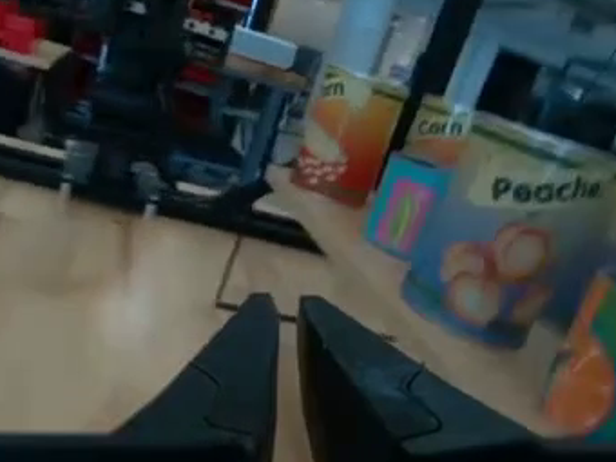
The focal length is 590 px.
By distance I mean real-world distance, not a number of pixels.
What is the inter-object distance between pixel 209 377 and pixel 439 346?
22.3cm

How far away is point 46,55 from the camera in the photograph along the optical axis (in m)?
2.33

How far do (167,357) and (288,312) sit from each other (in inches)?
6.67

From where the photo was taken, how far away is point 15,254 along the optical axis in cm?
50.7

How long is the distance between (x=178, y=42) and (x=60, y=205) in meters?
0.24

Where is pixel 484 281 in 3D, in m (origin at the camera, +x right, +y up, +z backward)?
(0.082, -0.024, -0.288)

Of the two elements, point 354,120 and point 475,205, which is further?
point 354,120

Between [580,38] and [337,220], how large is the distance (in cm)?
459.7

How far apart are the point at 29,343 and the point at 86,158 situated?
0.36 m

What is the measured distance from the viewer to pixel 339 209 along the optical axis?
449 mm

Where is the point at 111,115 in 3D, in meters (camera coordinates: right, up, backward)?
(-0.239, 0.141, -0.689)

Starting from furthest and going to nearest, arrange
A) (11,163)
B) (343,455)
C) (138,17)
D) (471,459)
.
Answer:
(11,163)
(138,17)
(343,455)
(471,459)

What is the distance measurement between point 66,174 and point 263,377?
70.5 cm

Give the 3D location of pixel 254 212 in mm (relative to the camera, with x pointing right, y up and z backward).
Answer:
(-76, 25, -814)

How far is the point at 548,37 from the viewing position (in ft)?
14.38

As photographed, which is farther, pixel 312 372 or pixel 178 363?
pixel 178 363

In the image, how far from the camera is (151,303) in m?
0.51

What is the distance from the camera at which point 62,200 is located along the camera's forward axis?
666 millimetres

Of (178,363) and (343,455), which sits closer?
(343,455)

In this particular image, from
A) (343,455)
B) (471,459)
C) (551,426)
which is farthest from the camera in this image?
(551,426)

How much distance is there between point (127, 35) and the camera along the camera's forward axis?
0.53 meters

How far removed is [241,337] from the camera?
83mm

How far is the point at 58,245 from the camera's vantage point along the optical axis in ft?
1.81
